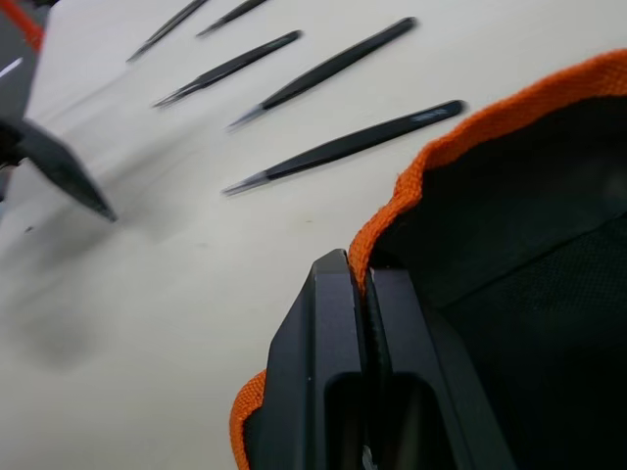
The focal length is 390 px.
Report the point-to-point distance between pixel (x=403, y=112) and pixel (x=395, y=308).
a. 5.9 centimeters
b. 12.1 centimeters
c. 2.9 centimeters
b
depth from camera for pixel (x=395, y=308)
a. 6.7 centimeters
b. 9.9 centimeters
a
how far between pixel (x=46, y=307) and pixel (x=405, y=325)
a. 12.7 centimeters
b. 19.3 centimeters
b
